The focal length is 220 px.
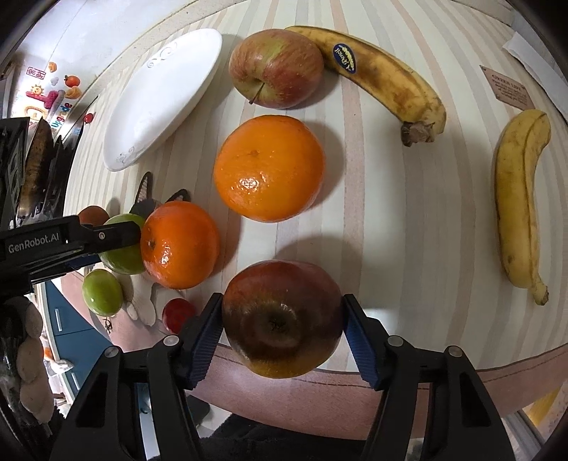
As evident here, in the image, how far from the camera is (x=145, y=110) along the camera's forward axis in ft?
0.67

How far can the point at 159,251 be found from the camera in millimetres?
117

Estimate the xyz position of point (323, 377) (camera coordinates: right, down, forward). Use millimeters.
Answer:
(28, 90, 123)

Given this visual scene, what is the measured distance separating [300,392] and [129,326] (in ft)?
0.65

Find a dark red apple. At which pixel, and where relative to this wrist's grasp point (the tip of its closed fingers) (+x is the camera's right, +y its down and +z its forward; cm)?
[282,319], offset (-0.1, -0.4, -4.3)

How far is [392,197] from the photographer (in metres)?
0.12

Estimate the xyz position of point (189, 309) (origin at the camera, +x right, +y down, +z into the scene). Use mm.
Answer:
(-72, 53, 154)

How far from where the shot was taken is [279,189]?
96mm

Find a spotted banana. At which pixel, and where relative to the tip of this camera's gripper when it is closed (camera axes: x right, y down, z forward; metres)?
[383, 78], offset (0.061, -0.136, -0.034)

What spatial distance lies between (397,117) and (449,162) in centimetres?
4.6

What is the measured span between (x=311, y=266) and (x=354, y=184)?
5.8cm

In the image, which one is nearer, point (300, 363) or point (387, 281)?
point (300, 363)

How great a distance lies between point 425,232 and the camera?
109 millimetres

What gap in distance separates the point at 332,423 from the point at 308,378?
48 mm

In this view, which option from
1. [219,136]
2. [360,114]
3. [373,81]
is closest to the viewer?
[373,81]

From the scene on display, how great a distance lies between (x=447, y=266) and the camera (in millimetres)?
103

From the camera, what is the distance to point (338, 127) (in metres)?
0.13

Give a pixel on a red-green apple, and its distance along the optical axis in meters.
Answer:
[276,67], 0.095 meters

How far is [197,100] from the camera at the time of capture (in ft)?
0.49

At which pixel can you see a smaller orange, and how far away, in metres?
(179, 244), 0.118 metres

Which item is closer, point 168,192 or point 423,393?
point 423,393
